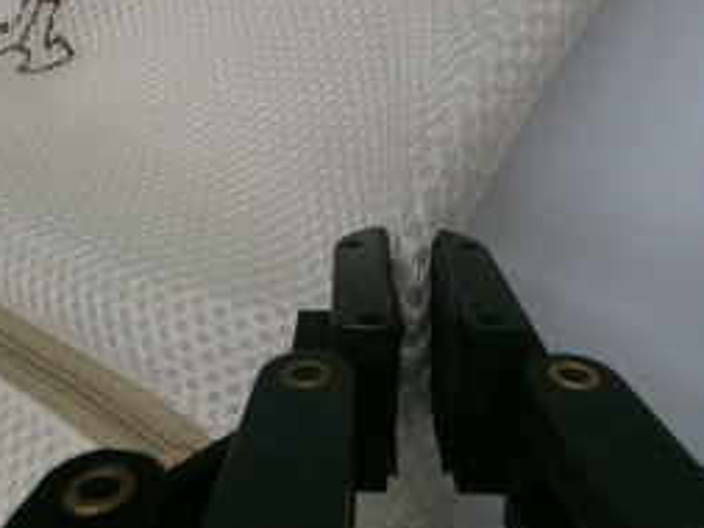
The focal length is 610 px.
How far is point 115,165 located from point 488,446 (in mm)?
144

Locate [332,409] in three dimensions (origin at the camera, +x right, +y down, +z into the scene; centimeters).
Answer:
(-0.2, 1.5, 6.4)

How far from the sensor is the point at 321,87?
16.9 centimetres

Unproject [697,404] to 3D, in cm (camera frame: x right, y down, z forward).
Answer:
(6.7, 2.7, 11.7)

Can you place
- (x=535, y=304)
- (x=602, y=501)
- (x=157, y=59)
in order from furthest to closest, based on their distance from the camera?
(x=157, y=59) > (x=535, y=304) > (x=602, y=501)

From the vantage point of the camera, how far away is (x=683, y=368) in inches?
4.72

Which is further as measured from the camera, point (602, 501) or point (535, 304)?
point (535, 304)

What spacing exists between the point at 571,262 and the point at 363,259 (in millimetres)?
61

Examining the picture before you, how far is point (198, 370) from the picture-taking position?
122 millimetres

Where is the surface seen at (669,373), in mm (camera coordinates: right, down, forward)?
(63, 22, 120)

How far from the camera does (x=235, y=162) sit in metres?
0.17

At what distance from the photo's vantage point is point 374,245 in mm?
100

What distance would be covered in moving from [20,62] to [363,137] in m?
0.14

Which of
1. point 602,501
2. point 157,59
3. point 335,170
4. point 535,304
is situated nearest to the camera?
point 602,501

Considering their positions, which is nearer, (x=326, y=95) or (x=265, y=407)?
(x=265, y=407)

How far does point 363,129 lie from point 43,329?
95 millimetres

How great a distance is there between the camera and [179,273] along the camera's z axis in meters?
0.14

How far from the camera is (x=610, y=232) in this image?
13.6 cm

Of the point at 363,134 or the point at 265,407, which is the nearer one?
the point at 265,407

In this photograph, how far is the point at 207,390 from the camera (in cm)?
12.0

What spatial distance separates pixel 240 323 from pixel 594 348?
73mm

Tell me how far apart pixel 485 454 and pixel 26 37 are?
21.9cm

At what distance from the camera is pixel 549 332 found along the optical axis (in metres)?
0.13
